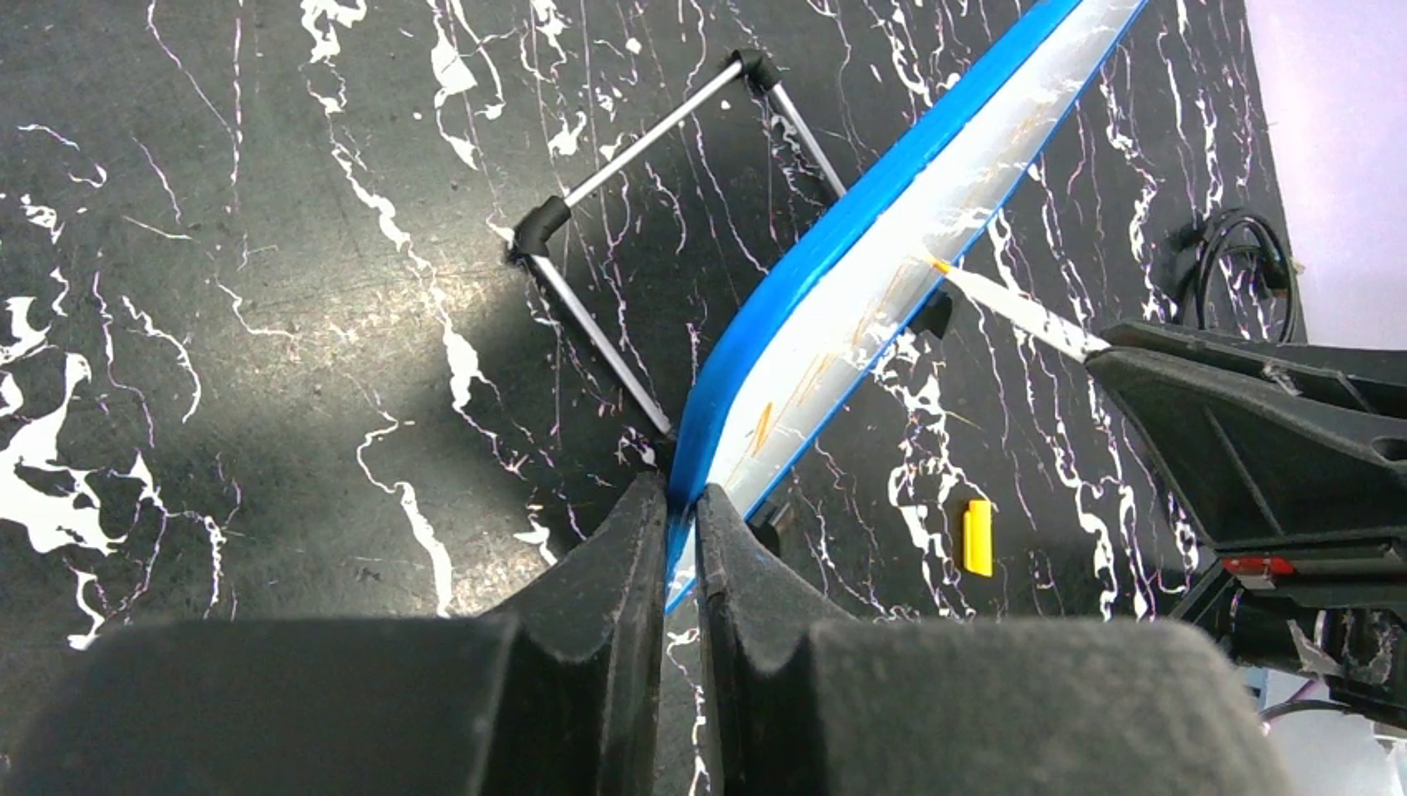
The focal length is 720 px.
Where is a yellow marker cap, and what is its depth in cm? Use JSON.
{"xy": [979, 509], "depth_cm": 40.0}
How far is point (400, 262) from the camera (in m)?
0.251
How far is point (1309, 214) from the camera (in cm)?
64.1
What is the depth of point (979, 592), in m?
0.408
